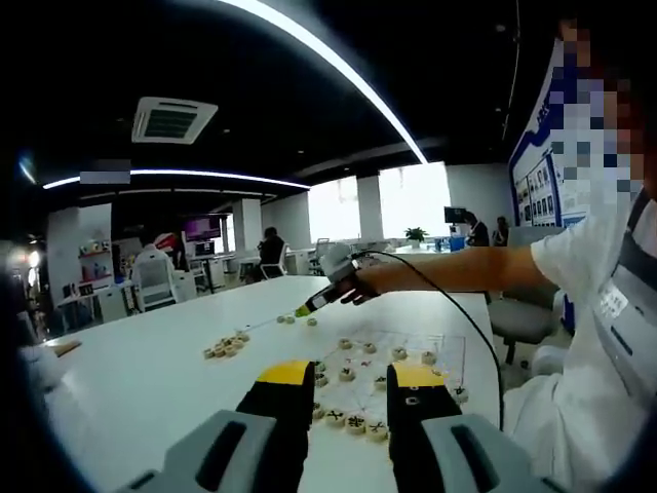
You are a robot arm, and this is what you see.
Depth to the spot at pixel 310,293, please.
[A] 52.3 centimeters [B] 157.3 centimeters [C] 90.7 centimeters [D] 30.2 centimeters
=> C
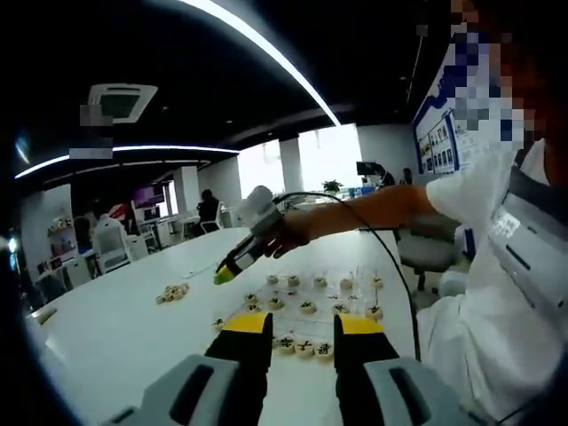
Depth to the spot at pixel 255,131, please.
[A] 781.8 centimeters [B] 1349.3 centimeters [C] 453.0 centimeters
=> C
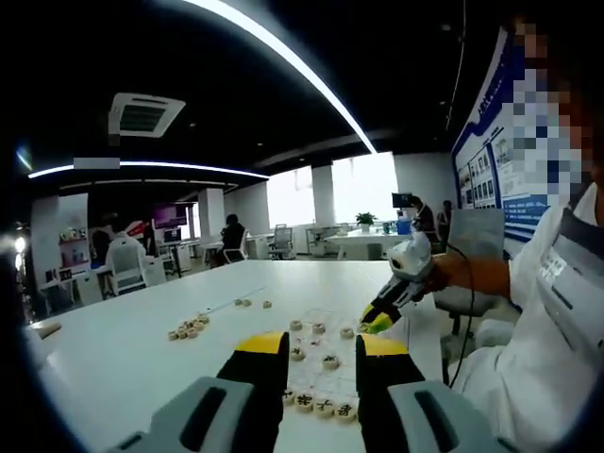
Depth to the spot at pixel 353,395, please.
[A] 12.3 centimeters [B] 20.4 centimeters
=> B
